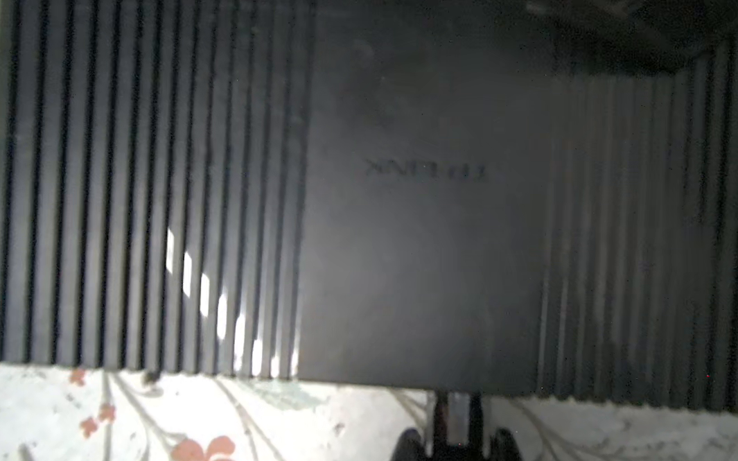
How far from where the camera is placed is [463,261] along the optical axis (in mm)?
76

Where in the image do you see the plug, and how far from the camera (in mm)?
[456,416], 92 mm

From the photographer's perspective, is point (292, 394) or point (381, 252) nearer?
point (381, 252)

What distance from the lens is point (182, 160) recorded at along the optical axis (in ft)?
0.28

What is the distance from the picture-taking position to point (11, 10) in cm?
9.1

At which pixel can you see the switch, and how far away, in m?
(423,172), 0.077 m

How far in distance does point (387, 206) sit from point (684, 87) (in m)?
0.05

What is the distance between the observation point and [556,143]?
71 millimetres

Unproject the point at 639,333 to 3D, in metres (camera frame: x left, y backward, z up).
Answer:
(-0.043, -0.069, -0.015)

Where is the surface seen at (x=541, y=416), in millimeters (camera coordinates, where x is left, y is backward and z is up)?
(-38, -99, -37)

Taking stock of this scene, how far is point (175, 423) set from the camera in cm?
11.5

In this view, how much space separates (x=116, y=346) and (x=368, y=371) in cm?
4.2

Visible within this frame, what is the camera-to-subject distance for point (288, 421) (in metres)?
0.11

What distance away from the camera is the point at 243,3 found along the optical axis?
0.274 ft

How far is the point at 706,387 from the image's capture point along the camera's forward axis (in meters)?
0.07

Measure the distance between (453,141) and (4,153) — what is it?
2.99 inches

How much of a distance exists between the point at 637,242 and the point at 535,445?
0.05 meters
